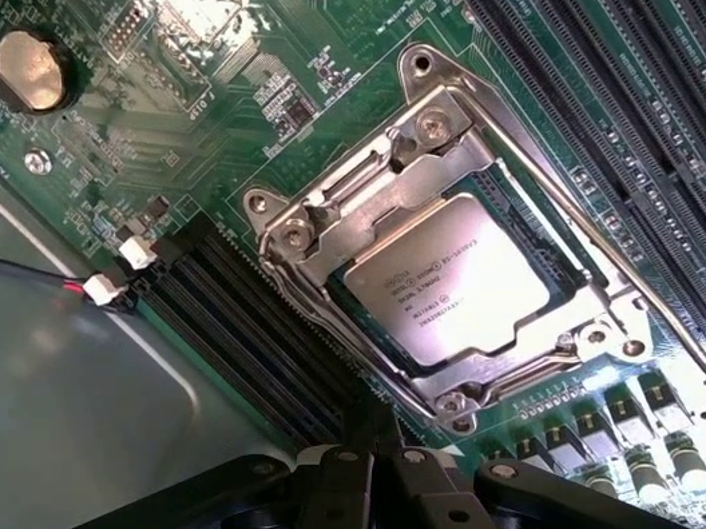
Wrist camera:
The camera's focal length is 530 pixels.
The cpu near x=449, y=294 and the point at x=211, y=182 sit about 3 in from each other.
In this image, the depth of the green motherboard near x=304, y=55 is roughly 5 in.
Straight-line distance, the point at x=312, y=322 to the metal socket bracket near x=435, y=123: 3 in.
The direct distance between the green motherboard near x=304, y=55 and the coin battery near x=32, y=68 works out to 3 in.
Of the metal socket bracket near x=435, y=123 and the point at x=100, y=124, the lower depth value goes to the metal socket bracket near x=435, y=123.
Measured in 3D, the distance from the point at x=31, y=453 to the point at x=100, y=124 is 4 in.
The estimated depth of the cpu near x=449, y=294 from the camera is 6 in.
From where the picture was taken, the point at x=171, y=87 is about 5 in away.
